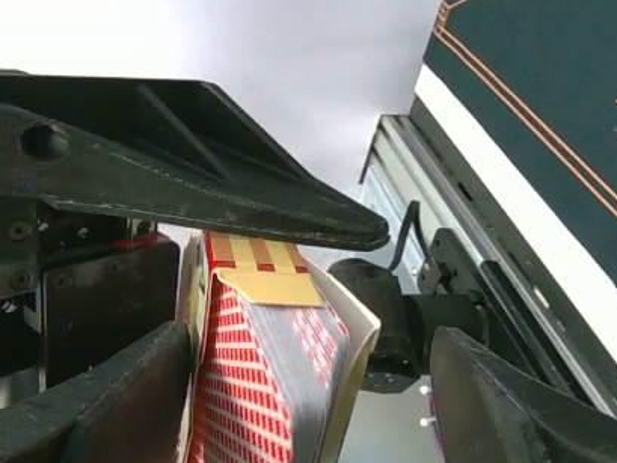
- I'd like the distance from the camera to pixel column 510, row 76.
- 44.9 centimetres
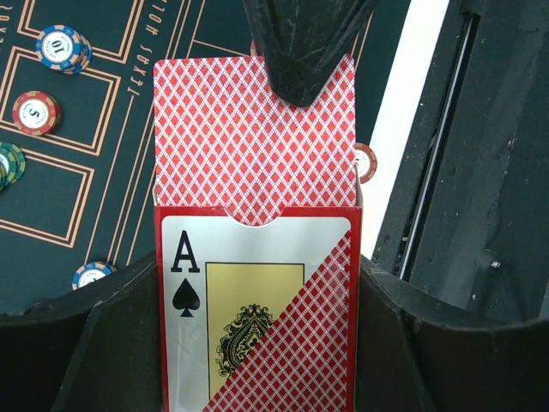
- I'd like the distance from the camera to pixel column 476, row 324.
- 6.3 centimetres
